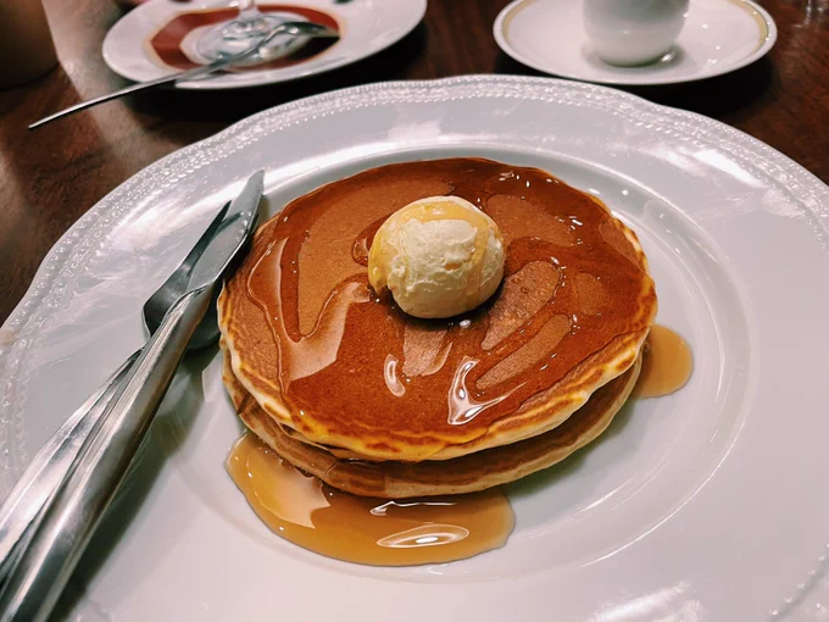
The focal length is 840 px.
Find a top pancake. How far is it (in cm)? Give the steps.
Position in the image: (450, 360)
Endpoints: (223, 338), (655, 294)
Span in the image = sqrt((655 - 223)^2 + (338 - 294)^2) = 434 px
True span: about 12.9 cm
Depth = focal length * true span / span in the image = 840 * 12.9 / 434 = 25.0 cm
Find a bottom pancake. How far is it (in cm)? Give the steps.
Position in the image: (446, 470)
Endpoints: (263, 440), (604, 429)
Span in the image = sqrt((604 - 263)^2 + (440 - 429)^2) = 341 px
True span: about 9.6 cm
Depth = focal length * true span / span in the image = 840 * 9.6 / 341 = 23.6 cm
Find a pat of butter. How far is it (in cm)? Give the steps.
Position in the image: (438, 257)
Endpoints: (368, 265), (502, 250)
Span in the image = sqrt((502 - 368)^2 + (265 - 250)^2) = 135 px
True span: about 4.0 cm
Depth = focal length * true span / span in the image = 840 * 4.0 / 135 = 24.9 cm
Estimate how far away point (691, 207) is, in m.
0.287
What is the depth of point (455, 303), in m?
0.248
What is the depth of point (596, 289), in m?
0.254
